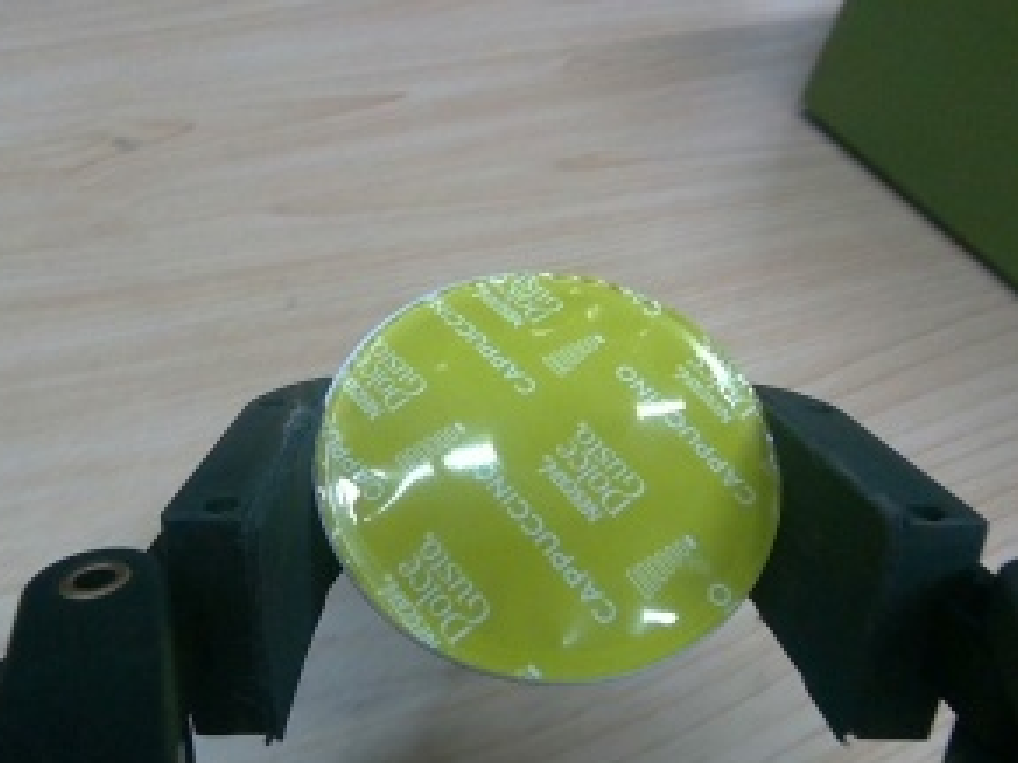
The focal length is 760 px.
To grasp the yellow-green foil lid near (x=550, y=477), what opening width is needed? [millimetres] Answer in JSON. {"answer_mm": 49}
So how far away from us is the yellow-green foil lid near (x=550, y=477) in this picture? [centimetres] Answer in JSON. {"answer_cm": 7.6}
